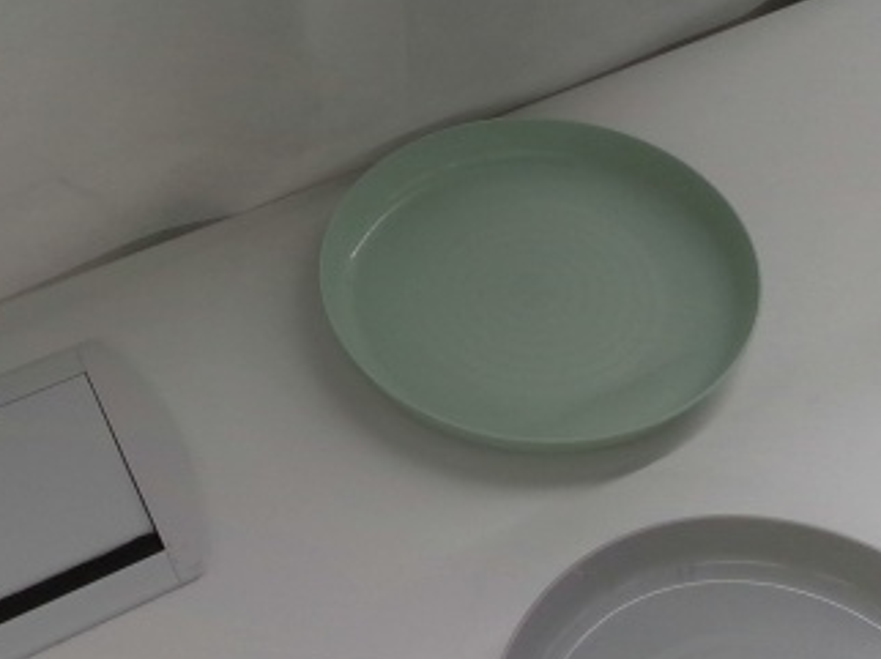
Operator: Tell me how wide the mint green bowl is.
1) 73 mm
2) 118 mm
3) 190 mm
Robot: 3
